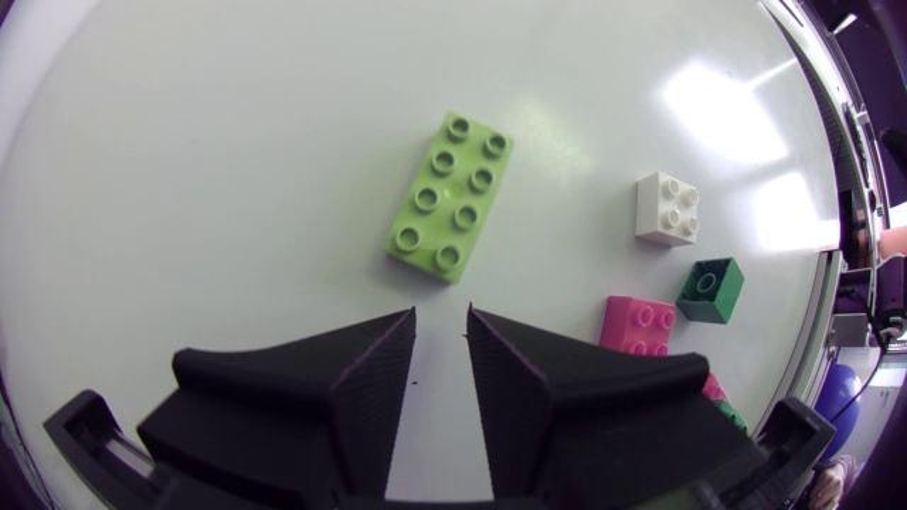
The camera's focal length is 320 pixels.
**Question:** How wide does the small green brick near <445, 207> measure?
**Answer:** 31 mm

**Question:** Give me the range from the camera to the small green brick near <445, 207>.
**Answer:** 121 mm

